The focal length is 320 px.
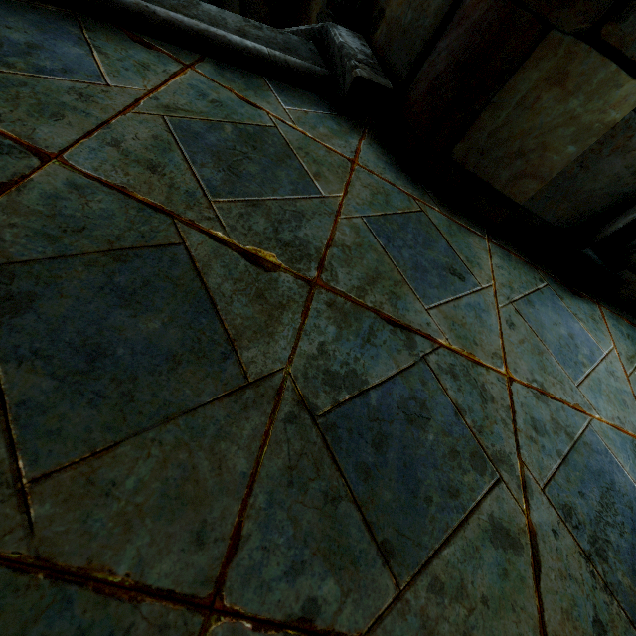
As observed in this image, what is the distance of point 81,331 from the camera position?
0.81 meters

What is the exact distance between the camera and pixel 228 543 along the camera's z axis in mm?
721

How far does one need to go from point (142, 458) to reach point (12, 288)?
540 millimetres

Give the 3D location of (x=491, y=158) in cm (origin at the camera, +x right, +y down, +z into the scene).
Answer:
(94, -87, 173)

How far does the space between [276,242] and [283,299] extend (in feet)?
0.85

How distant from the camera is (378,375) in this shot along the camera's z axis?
3.67 ft

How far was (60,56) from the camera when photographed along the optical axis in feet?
4.12

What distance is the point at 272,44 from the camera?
193 centimetres

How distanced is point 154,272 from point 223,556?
2.54ft

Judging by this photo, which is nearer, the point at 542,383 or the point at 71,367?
the point at 71,367

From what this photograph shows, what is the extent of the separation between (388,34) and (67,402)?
98.9 inches

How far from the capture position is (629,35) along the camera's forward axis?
49.6 inches

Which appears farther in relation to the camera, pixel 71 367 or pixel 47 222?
pixel 47 222

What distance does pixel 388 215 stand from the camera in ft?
5.37

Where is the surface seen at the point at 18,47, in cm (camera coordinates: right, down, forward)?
(-112, -101, 119)

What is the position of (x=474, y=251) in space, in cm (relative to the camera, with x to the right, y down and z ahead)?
(89, -38, 181)

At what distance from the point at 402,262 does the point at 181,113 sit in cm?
118

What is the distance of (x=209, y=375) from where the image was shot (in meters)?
0.89

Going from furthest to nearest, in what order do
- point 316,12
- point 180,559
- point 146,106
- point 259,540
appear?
point 316,12 → point 146,106 → point 259,540 → point 180,559

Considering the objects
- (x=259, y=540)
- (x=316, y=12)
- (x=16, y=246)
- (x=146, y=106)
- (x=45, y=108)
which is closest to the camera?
(x=259, y=540)

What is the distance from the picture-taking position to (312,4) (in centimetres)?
259

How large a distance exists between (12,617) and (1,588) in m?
0.05

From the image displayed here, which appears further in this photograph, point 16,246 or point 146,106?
point 146,106
